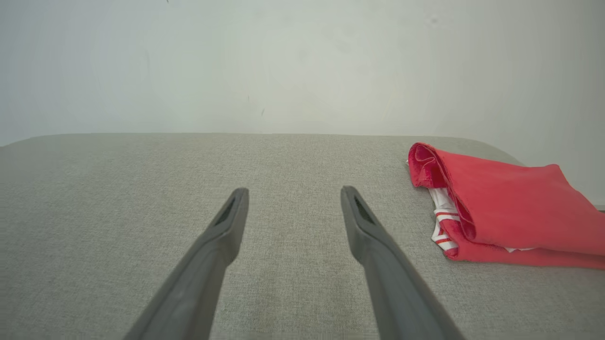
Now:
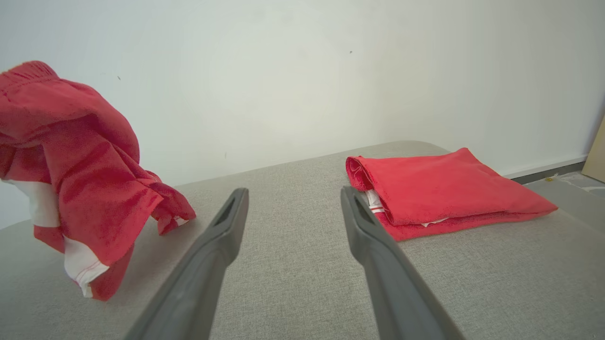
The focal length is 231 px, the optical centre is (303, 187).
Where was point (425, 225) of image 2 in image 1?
[510, 250]
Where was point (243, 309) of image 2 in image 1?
[268, 297]
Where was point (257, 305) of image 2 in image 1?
[286, 297]
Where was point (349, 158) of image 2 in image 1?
[416, 145]
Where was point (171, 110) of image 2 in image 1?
[216, 48]
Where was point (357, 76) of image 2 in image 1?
[434, 52]
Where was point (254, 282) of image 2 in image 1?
[286, 267]
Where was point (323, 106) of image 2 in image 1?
[384, 79]
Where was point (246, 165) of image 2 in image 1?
[283, 127]
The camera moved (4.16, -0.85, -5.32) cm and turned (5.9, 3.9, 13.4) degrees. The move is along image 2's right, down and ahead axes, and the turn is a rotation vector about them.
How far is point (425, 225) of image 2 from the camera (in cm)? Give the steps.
Match in image 1: (510, 250)
Lens distortion: too large to triangulate
Estimated depth: about 25.7 cm
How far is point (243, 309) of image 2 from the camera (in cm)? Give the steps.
Match in image 1: (268, 297)
Lens distortion: small
Without the rotation = (268, 297) rotated by (-5.9, -3.9, -13.4) degrees = (281, 336)
Parallax in x = 281 - 243 = 38 px
Pixels from centre = 281 - 303 = -22 px
Depth = (focal length * move right - pixels from centre * move ahead) / parallax = (231 * 4.16 - (-22) * (-5.32)) / 38 = (960.96 - 117.04) / 38 = 843.92 / 38 = 22.2 cm
